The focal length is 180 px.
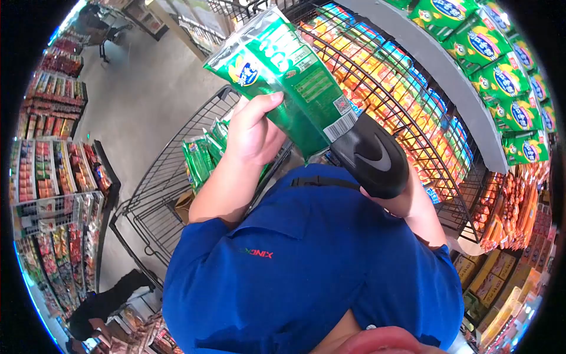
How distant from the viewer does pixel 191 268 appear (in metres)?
0.175

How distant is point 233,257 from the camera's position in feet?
0.621

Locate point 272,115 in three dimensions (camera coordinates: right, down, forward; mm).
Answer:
(-17, -89, 212)

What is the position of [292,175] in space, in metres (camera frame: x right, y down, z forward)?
(0.012, -0.023, 0.377)

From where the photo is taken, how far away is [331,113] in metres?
0.200

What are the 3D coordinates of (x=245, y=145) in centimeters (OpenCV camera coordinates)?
(-4.8, -4.9, 20.8)

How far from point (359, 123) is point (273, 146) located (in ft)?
0.377

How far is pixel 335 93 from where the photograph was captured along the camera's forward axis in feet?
0.607

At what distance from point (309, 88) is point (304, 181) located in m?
0.192

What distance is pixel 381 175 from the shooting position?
0.588 ft

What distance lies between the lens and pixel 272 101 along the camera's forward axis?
17.8 centimetres

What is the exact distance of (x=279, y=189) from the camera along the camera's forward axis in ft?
1.114

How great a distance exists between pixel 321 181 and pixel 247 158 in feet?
0.511

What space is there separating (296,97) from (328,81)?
42 mm

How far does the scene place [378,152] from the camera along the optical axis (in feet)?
0.581

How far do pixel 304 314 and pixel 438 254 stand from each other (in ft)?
0.850

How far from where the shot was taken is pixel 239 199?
283 millimetres
